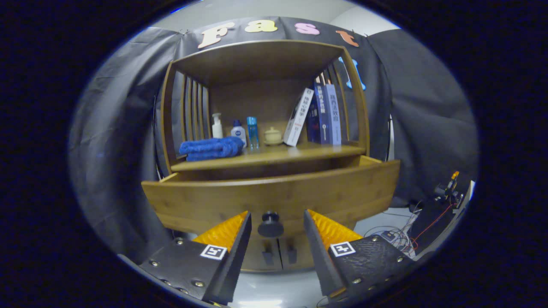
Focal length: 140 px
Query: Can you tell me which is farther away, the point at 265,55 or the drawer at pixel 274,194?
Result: the point at 265,55
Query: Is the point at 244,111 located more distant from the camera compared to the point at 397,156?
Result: nope
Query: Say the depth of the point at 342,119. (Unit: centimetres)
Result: approximately 42.7cm
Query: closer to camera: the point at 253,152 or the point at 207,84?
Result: the point at 253,152
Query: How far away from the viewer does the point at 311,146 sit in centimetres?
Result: approximately 47.5cm
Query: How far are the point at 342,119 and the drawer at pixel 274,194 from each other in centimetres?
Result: approximately 40.1cm
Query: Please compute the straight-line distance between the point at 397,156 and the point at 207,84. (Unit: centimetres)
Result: approximately 138.9cm
